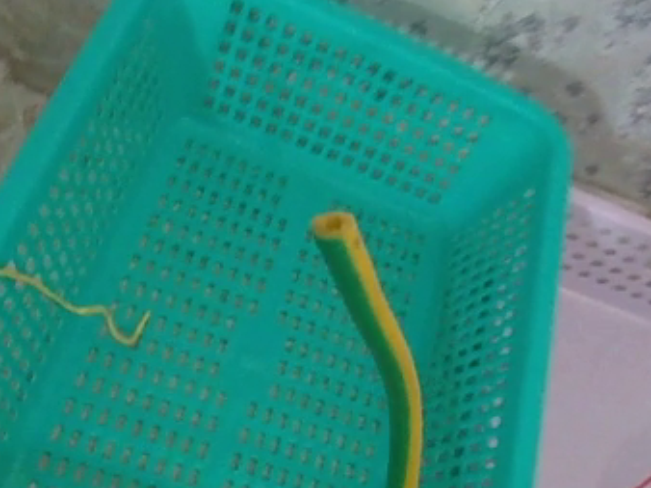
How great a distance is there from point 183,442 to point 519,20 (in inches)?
12.75

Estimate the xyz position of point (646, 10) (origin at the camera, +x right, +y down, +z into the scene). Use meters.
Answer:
(0.194, -0.141, 0.457)

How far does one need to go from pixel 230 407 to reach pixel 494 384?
0.145 m

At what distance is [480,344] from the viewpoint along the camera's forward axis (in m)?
0.411

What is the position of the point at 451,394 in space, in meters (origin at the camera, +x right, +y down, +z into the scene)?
(0.070, 0.084, 0.413)

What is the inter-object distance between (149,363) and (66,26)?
24.0cm

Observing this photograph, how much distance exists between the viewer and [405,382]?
0.245 feet

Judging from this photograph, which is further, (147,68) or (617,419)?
(617,419)

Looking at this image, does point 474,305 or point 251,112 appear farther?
point 251,112

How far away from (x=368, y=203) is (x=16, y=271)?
244mm

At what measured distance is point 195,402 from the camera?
411 mm

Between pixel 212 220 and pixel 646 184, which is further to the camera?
pixel 646 184

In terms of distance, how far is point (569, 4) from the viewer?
46.4 cm

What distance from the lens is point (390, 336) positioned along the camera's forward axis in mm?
72

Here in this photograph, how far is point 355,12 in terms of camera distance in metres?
0.448

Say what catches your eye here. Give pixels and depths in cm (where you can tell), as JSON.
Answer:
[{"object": "teal perforated plastic basket", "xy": [509, 298], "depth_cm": 40.8}, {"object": "thin yellow-green cable", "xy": [407, 394]}]

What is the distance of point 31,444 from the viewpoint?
0.376m

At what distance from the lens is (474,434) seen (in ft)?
1.224
